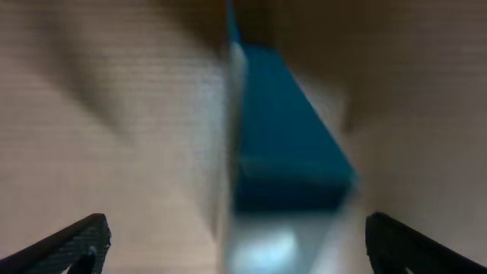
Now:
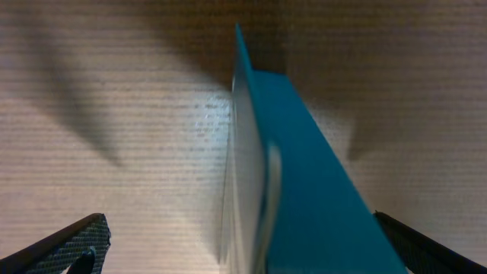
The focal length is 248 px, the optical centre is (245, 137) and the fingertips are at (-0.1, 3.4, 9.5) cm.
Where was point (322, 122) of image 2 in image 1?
[316, 97]
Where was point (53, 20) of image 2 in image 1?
out of view
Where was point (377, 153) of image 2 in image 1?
[371, 127]
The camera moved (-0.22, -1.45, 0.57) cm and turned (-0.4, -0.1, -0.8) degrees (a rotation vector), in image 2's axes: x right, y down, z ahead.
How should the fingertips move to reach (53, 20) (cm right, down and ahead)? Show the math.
Match in image 1: out of view, so can't triangulate
Depth ~ 8.4 cm
Right of the camera = (x - centre x) * depth / focal length = (53 - 245) * 8.4 / 248 = -6.5 cm
Down from the camera = (y - centre y) * depth / focal length = (20 - 137) * 8.4 / 248 = -4.0 cm
Offset = (right, down, depth) - fingertips = (-6.5, -4.0, 8.4) - (-0.1, 3.4, 9.5) = (-6.4, -7.4, -1.1) cm
Between the fingers? no
